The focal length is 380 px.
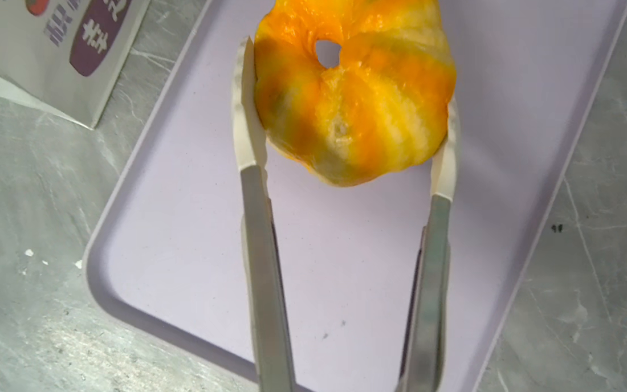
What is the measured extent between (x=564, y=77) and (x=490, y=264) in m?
0.145

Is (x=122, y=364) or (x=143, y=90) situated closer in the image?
(x=122, y=364)

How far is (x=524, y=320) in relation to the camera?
0.266 m

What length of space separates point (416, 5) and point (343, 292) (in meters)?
0.168

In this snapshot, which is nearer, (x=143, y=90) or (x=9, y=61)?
(x=9, y=61)

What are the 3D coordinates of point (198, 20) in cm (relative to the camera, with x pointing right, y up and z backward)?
(-7.4, 10.8, -27.1)

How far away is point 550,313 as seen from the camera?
0.878ft

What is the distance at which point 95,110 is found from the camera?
26.5cm

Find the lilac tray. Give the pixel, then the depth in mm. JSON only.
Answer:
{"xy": [511, 77], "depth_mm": 283}

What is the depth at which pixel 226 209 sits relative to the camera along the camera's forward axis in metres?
0.265

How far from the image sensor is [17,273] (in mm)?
260

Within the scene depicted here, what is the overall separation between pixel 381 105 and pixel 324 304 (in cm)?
14.5

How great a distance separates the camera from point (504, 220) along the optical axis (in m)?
0.271

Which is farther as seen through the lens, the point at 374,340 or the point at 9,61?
the point at 374,340

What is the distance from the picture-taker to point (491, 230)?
10.64 inches

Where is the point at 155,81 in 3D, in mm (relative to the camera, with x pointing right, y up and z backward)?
(-105, 72, -277)

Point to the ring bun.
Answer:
(362, 107)

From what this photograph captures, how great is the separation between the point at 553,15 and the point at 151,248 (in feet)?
1.090

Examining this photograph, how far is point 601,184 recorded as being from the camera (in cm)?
28.0
